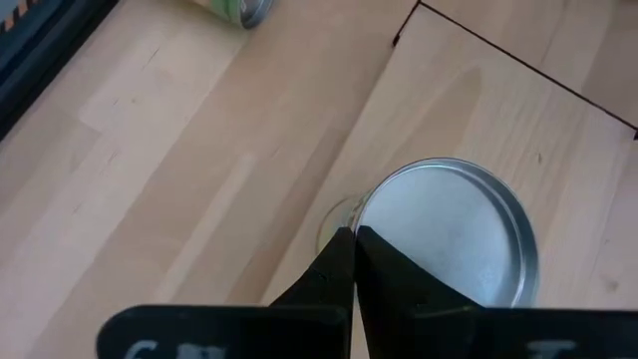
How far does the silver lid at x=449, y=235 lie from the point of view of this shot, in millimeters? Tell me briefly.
The silver lid at x=449, y=235 sits about 132mm away.

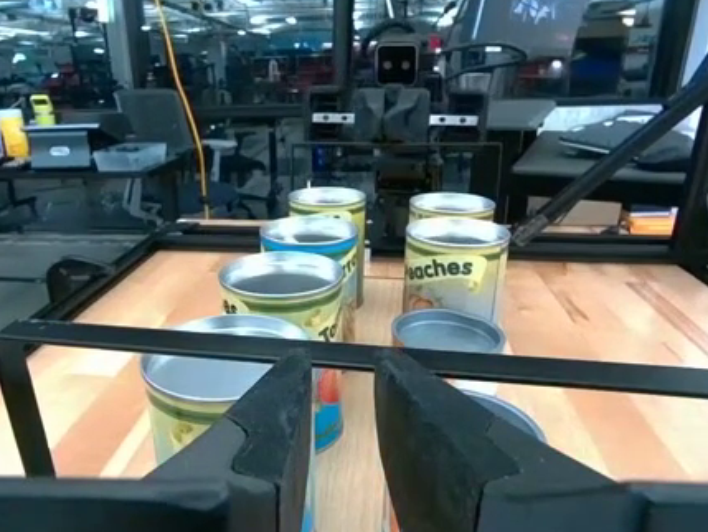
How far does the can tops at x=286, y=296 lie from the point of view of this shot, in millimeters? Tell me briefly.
The can tops at x=286, y=296 sits about 260mm away.

